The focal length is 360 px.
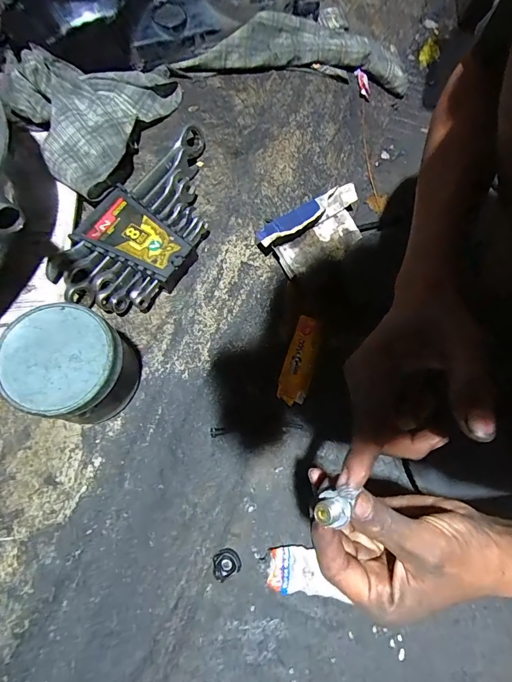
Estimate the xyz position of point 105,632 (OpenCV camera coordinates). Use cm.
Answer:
(-14.7, 28.4, 34.7)

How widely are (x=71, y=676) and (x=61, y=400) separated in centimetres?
26.0

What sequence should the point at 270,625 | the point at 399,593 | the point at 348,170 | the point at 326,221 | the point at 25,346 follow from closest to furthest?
the point at 399,593, the point at 25,346, the point at 270,625, the point at 326,221, the point at 348,170

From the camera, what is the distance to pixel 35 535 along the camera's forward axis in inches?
13.90

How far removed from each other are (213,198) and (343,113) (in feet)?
0.900

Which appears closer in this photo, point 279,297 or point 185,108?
point 279,297

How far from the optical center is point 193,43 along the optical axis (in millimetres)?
539

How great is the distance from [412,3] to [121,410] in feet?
2.985

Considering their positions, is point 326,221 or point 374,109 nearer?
point 326,221

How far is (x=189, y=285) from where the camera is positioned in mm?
450

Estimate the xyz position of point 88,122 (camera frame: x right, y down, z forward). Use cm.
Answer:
(-21.1, -27.6, 44.8)

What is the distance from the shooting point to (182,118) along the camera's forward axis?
53.2cm

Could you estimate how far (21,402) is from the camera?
0.308m

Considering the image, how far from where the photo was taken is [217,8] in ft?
1.709

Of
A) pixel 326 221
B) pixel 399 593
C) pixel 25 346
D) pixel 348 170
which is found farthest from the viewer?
pixel 348 170

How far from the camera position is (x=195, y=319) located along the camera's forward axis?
1.433 ft

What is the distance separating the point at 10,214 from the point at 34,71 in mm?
324

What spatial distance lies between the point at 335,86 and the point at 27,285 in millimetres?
556

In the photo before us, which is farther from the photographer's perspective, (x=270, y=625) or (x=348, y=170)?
(x=348, y=170)

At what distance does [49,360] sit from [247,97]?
486 millimetres

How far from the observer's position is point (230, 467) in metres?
0.421

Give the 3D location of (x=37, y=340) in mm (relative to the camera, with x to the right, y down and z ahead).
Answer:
(-202, -1, 330)

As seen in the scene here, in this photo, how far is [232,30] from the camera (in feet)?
1.741
